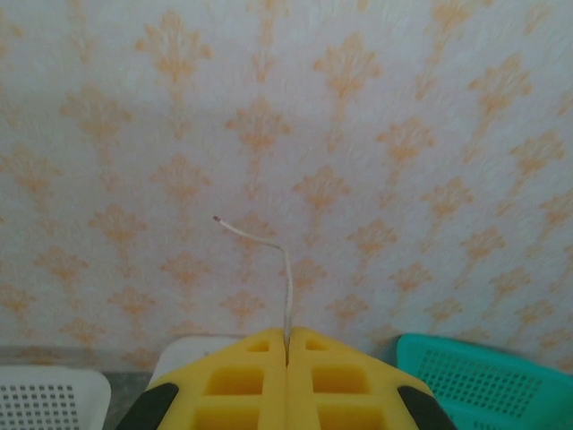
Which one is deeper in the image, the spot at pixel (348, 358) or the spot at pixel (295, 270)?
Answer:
The spot at pixel (295, 270)
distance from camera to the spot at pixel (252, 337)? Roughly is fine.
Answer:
Around 8 centimetres
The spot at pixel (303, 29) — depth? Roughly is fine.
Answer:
Around 28 centimetres
